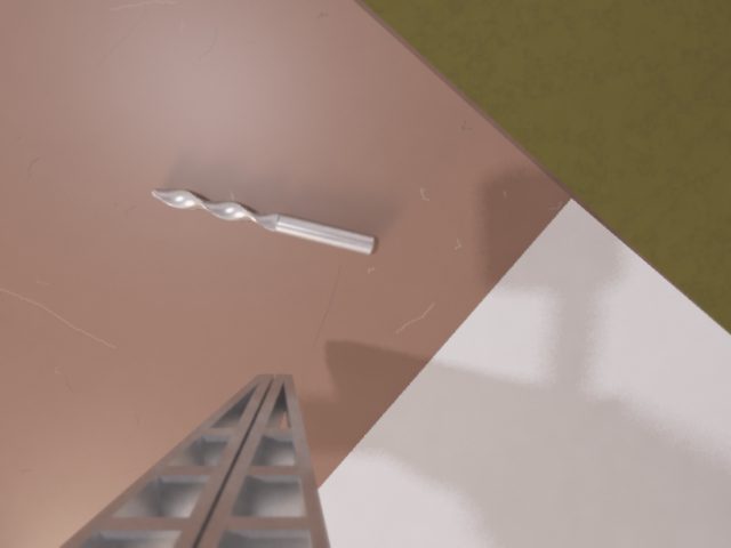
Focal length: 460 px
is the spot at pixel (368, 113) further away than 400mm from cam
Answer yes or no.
no
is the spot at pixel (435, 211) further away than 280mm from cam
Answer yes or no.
no
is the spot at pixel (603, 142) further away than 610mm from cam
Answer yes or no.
yes
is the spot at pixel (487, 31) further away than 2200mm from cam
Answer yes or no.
no
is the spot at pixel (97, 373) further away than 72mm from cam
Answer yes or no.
yes
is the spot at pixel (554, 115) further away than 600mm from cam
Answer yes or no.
yes
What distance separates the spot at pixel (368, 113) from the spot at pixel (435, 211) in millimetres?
39mm
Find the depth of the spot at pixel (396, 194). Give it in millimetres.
155mm
